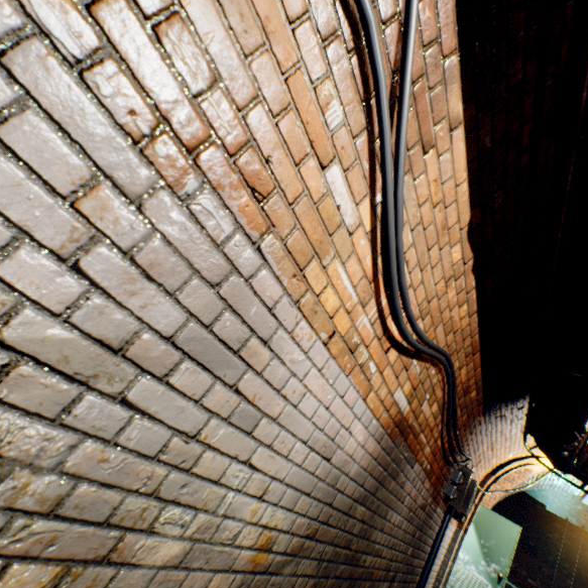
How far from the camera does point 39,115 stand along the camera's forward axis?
59 centimetres

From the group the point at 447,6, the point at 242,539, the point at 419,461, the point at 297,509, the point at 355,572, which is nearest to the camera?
the point at 447,6

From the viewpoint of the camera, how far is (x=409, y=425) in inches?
98.9

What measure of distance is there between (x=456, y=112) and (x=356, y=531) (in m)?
2.64

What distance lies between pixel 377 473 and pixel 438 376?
902 mm

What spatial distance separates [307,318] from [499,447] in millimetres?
5972

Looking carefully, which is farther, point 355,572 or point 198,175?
point 355,572

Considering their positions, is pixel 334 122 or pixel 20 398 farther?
pixel 334 122

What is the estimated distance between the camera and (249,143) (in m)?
0.89

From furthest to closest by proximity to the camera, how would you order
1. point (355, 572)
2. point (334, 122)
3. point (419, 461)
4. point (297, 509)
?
point (419, 461) > point (355, 572) > point (297, 509) > point (334, 122)

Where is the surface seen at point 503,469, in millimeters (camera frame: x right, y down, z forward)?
(4055, 3379, 6165)

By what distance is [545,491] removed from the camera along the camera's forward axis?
2237 cm

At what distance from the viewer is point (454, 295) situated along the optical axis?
7.30 ft

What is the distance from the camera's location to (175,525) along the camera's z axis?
107 centimetres

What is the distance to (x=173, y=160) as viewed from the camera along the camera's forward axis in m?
0.77

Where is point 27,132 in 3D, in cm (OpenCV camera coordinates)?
(-47, -29, 59)

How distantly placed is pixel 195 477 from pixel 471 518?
7.00 meters

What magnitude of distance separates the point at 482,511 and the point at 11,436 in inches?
359

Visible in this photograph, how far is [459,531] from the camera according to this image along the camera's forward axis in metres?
5.75

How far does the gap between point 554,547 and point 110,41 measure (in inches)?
649

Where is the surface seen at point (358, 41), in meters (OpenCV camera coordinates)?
(0.21, -0.83, 1.03)

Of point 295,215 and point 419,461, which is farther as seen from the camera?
point 419,461

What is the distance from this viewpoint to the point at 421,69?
1.24 meters
